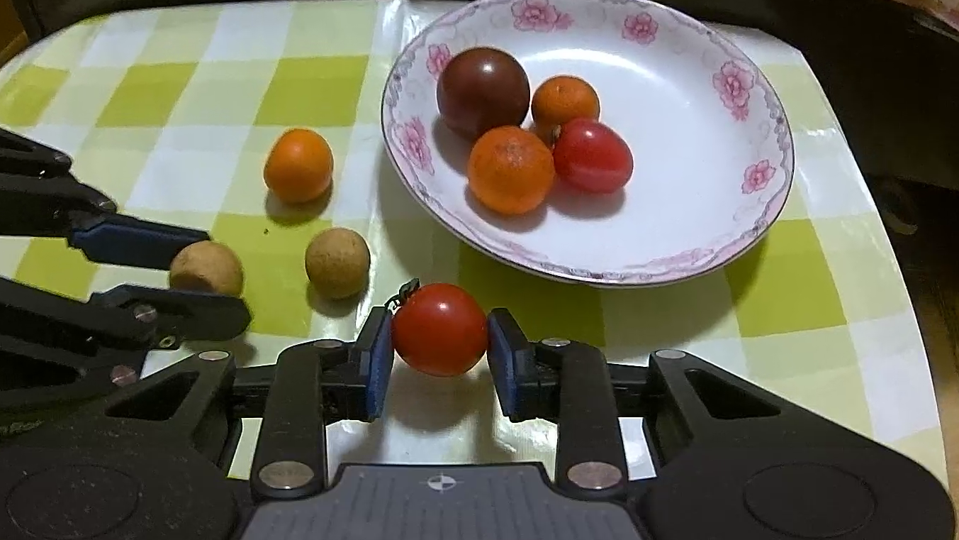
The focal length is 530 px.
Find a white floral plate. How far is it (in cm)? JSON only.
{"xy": [703, 123], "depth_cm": 23.5}
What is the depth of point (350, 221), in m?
0.222
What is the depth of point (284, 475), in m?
0.056
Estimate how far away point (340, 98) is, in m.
0.271
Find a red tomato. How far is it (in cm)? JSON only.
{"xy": [439, 331], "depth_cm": 13.3}
